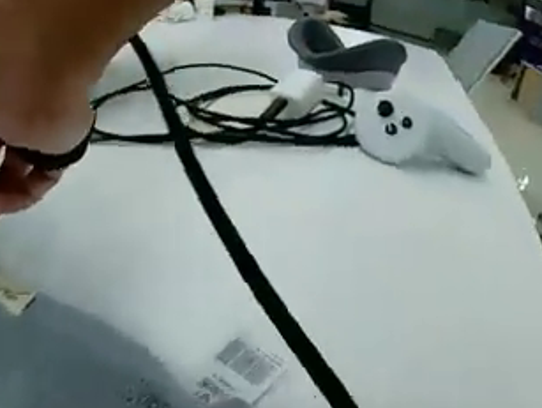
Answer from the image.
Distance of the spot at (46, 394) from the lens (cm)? 12.0
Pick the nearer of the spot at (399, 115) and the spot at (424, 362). spot at (424, 362)
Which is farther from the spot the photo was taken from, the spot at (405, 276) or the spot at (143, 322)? spot at (405, 276)
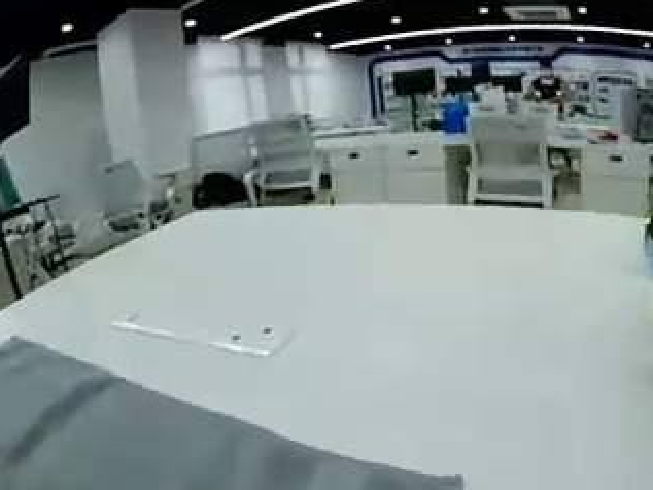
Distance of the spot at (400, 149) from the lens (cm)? 273.6
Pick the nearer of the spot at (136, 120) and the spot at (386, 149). spot at (386, 149)
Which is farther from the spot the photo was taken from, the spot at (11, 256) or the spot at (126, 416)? spot at (11, 256)
